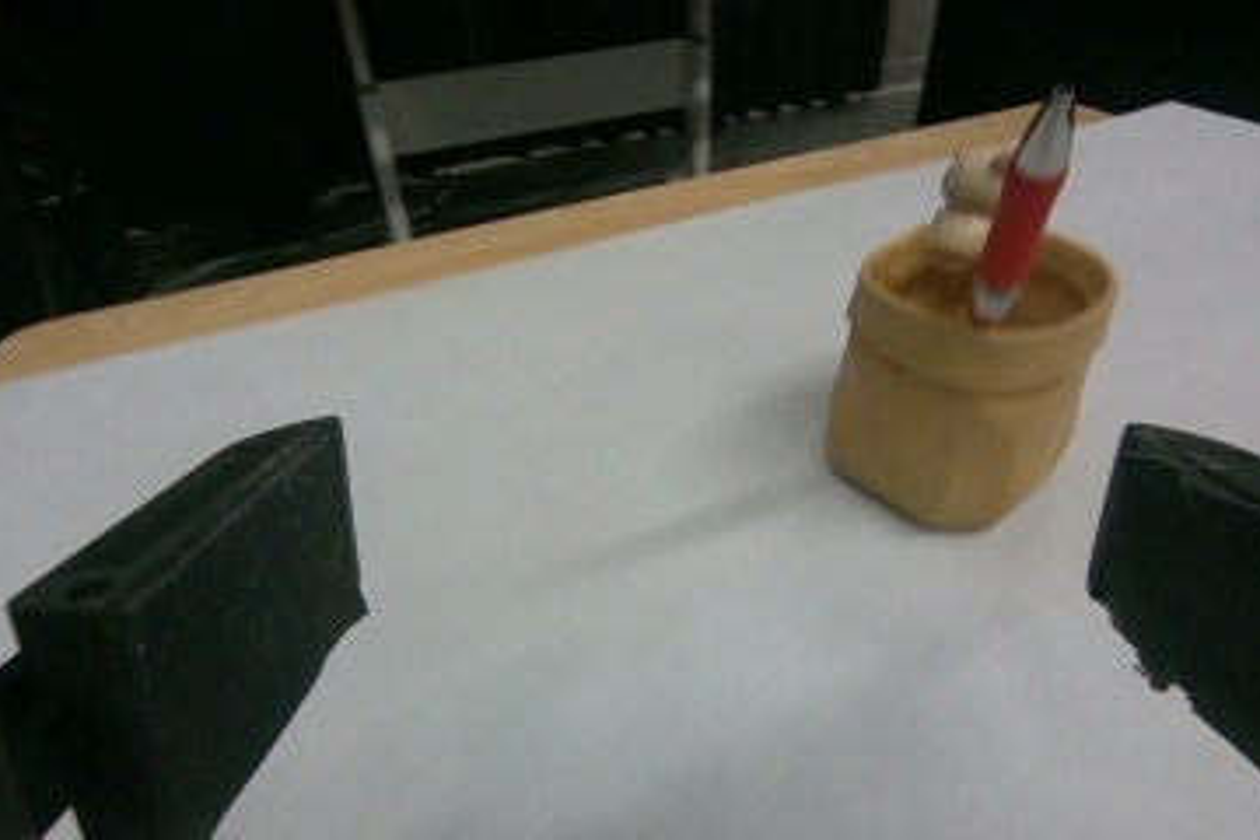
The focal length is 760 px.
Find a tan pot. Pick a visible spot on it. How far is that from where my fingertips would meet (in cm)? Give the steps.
Where the fingertips would meet: pixel (716, 471), depth: about 11.4 cm
Tan pot: pixel (957, 393), depth: about 21.2 cm
Ahead = object depth - fingertip depth = 21.2 - 11.4 = 9.8 cm
Right of the fingertips: about 7.6 cm
Down from the fingertips: about -1.5 cm
Total distance = sqrt(ahead^2 + right^2 + down^2) = sqrt(9.8^2 + 7.6^2 + (-1.5)^2) = 12.5 cm
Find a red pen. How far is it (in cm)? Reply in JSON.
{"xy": [1041, 162], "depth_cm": 15.7}
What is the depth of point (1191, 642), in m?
0.076
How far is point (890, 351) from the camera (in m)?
0.220
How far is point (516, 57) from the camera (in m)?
1.740
